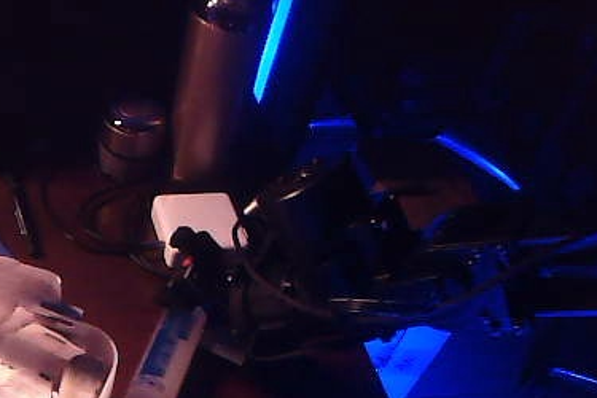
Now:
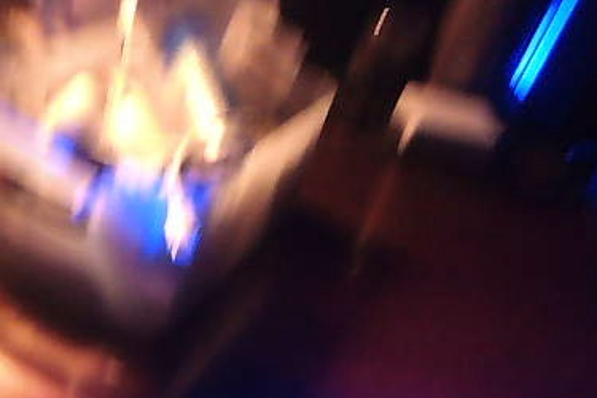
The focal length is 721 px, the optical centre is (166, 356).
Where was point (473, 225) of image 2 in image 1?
[235, 366]
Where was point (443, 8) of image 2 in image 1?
[167, 108]
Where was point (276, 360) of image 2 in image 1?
out of view
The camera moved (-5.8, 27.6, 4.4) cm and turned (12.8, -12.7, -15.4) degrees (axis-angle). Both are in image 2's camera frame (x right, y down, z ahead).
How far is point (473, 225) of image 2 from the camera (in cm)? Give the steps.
Same point in image 1: (235, 366)
Lens distortion: small
Without the rotation = (235, 366) rotated by (-12.8, 12.7, 15.4) degrees = (378, 576)
Parallax in y = 576 − 225 = 351 px
Pixels from centre = 576 − 356 = 220 px
Depth = (focal length × move down − pixels from centre × move ahead) / parallax = (721 × 27.6 − 220 × 4.4) / 351 = (19899.6 − 968) / 351 = 18931.6 / 351 = 53.9 cm
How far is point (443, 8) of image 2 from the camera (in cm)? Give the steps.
Same point in image 1: (167, 108)
Lens distortion: small
Without the rotation = (167, 108) rotated by (-12.8, 12.7, 15.4) degrees = (369, 302)
Parallax in y = 302 − 8 = 294 px
Pixels from centre = 302 − 356 = -54 px
Depth = (focal length × move down − pixels from centre × move ahead) / parallax = (721 × 27.6 − (-54) × 4.4) / 294 = (19899.6 − (-237.6)) / 294 = 20137.2 / 294 = 68.5 cm
